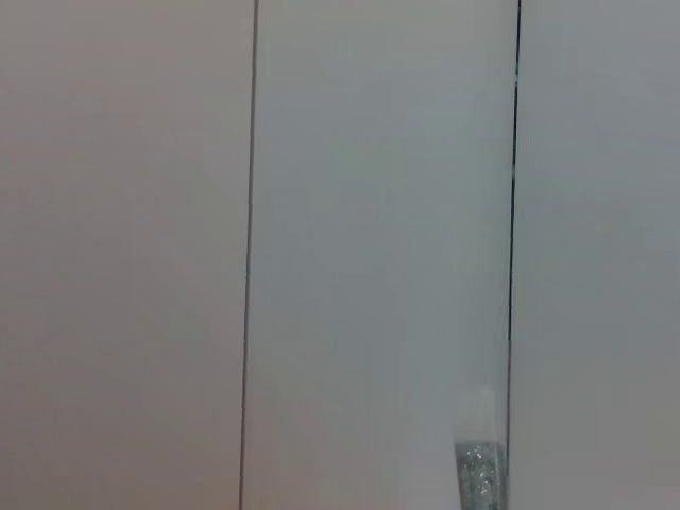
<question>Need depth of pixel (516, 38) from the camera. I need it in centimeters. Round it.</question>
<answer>Looks like 74 centimeters.</answer>
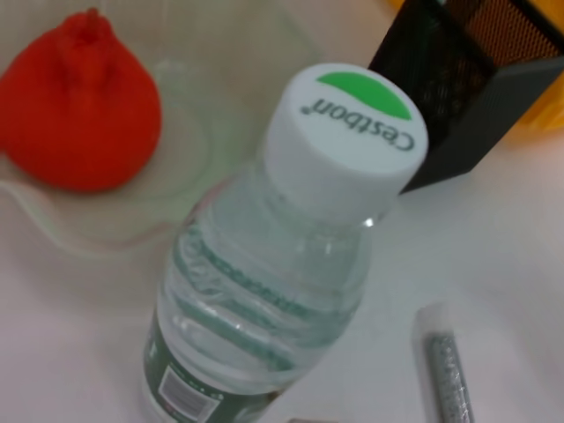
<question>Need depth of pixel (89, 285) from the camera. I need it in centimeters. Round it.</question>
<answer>Looks like 26 centimeters.</answer>
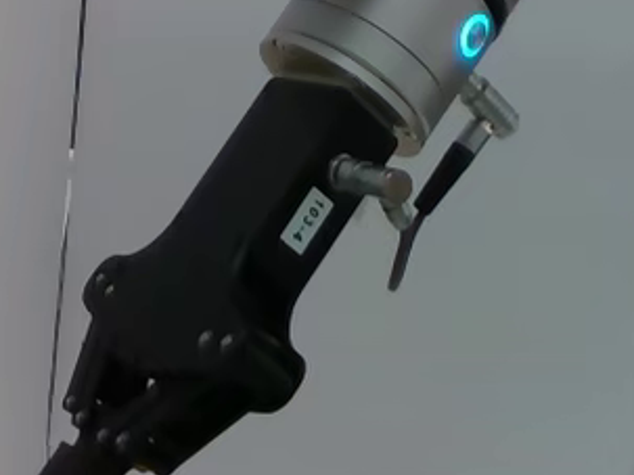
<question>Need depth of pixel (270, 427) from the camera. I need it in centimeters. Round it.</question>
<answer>Looks like 85 centimeters.</answer>
